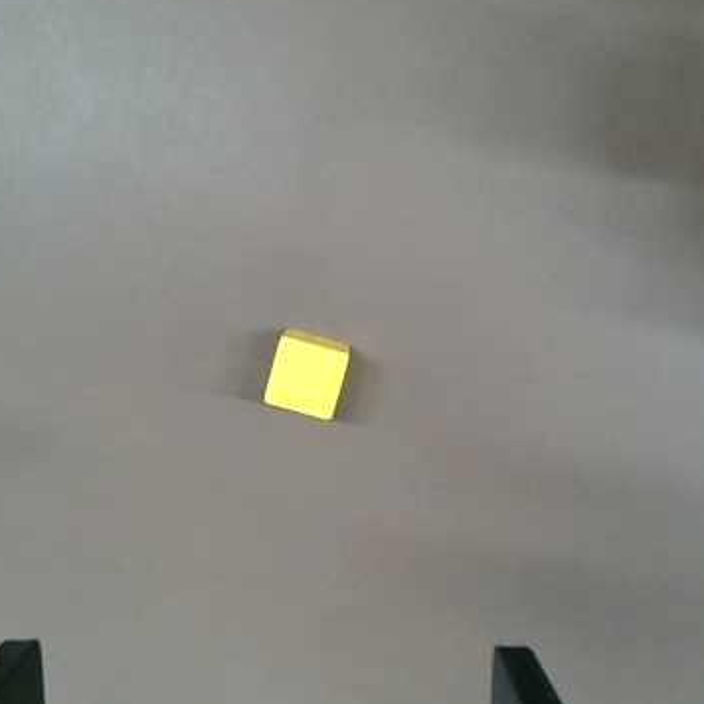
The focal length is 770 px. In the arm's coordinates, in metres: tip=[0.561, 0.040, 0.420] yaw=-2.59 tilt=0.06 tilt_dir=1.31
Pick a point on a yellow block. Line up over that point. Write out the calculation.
Yellow block: pixel (309, 364)
Where the gripper would land: (329, 386)
Error right in the image ~ -0.014 m
Error up in the image ~ 0.016 m
Image right, in the arm's axes = (cos(yaw), sin(yaw)) = (cos(-2.59), sin(-2.59)) = (-0.852, -0.524)
Image up, in the arm's axes = (-sin(yaw), cos(yaw)) = (0.524, -0.852)
Move = error right * image right + error up * image up = -0.014 * (-0.852, -0.524) + 0.016 * (0.524, -0.852) = (0.020, -0.006) m
Target = tip + move = (0.561, 0.040) + (0.020, -0.006) = (0.581, 0.034) m
Distance to move = sqrt(0.020**2 + (-0.006)**2) = 0.021 m
Lined up already (within 0.02 m)? 0.021 >= 0.02, so no
